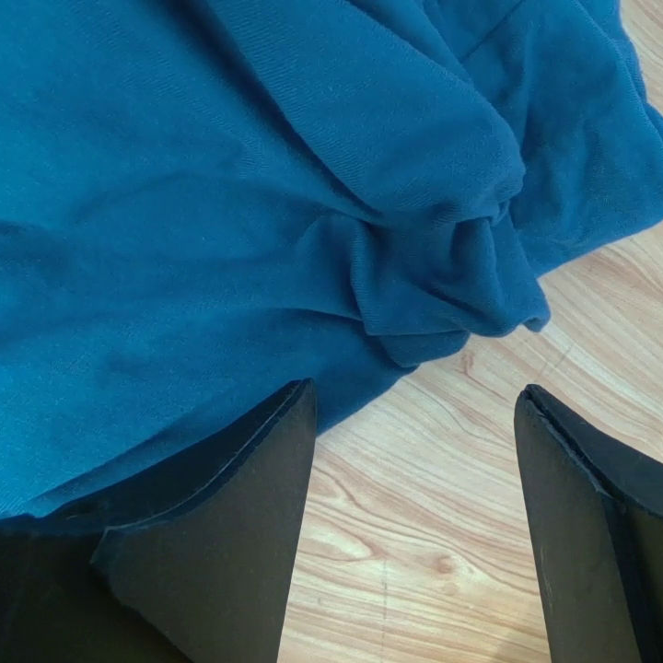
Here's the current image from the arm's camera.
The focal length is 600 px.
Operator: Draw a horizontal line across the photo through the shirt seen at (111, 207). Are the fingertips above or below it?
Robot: The fingertips appear below the shirt seen at (111, 207) in the photo.
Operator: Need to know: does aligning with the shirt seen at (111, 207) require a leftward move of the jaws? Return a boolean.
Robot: true
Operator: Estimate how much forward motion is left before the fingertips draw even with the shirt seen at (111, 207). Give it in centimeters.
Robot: 3 cm along the approach axis.
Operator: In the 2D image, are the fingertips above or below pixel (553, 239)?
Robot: The fingertips appear below pixel (553, 239) in the 2D image.
